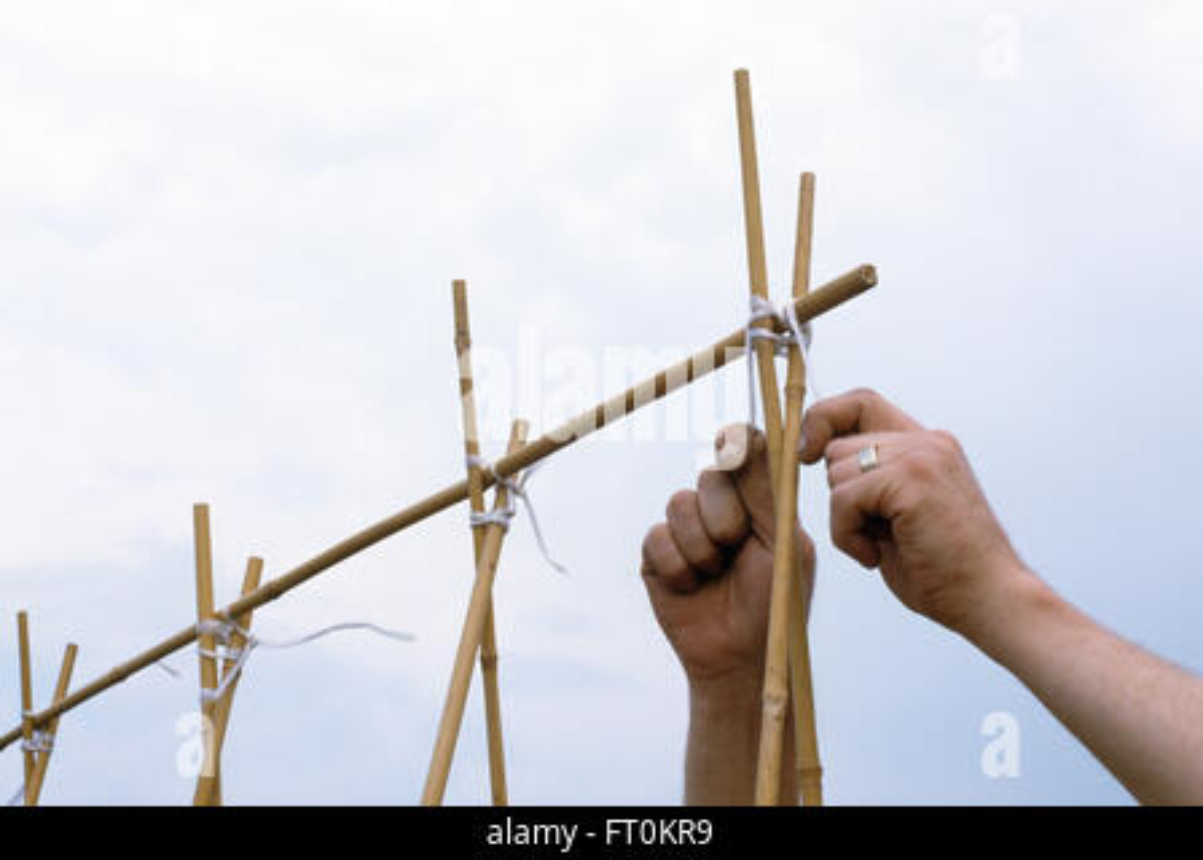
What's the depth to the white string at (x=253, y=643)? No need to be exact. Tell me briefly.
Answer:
Looks like 1.5 m.
